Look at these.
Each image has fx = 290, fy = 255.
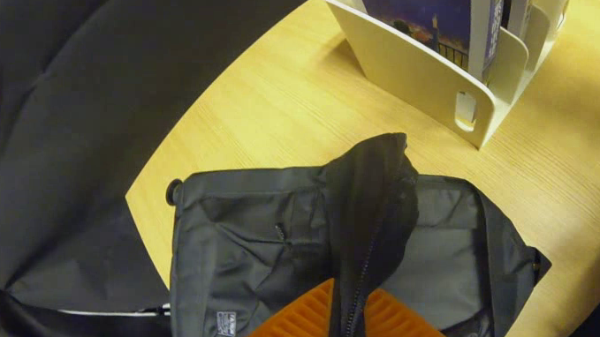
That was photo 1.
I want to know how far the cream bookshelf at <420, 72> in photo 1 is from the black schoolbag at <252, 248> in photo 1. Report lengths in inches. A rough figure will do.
12
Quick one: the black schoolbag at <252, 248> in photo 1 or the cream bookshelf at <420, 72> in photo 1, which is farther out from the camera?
black schoolbag
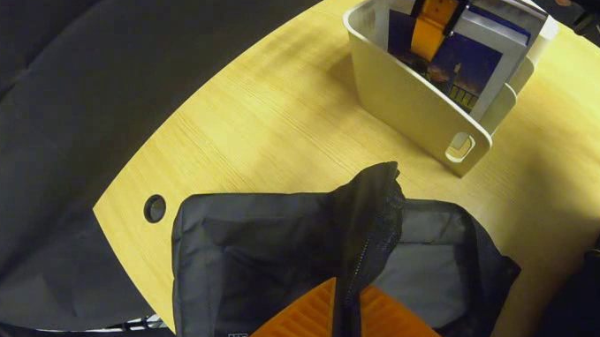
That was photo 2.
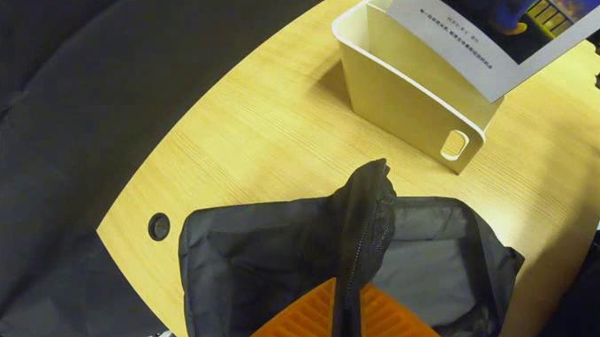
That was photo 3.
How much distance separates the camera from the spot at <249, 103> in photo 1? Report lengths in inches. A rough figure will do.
20
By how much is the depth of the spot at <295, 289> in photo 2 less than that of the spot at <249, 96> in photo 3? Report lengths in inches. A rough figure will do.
9
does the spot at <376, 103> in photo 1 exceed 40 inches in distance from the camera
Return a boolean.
False
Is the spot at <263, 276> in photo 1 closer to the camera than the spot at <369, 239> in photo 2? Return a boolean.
False
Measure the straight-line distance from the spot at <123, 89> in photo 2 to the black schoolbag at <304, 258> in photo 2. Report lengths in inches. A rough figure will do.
16
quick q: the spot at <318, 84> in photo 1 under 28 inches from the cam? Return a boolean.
True
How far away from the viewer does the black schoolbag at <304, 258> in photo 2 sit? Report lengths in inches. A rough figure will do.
13
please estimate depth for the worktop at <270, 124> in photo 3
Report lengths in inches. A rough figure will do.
20
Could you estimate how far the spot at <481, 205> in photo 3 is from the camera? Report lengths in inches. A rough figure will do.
14
